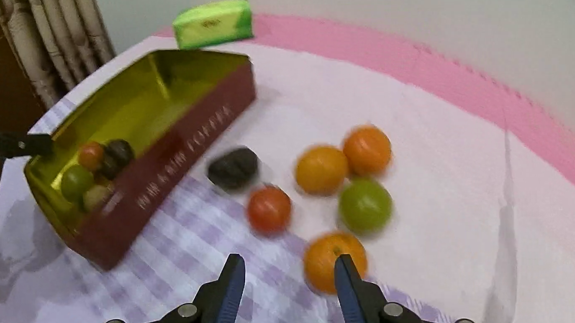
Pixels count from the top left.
Prompt: Which is it in the photo: is the red tomato at 270,206 to the left or to the right of the green fruit at 365,204?
(A) left
(B) right
Response: A

Prompt: Is the 0.06 m finger gap wide enough to fit the red tomato at 270,206?
(A) No
(B) Yes
Response: B

